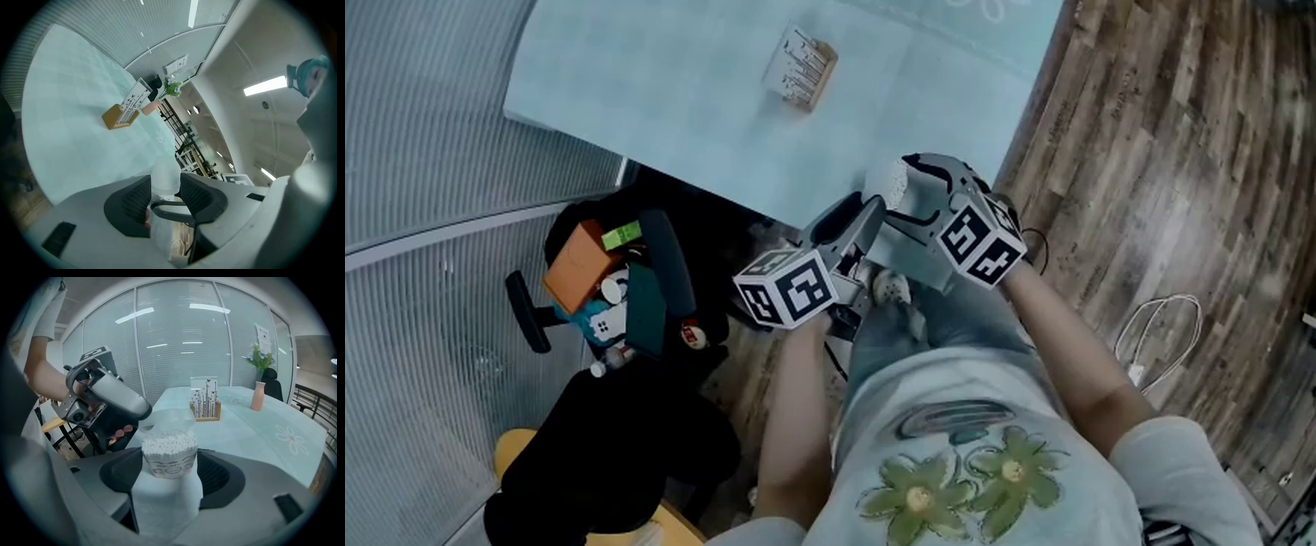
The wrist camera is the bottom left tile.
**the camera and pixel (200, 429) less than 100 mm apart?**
No

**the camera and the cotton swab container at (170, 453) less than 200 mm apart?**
Yes

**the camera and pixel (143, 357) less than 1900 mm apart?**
Yes

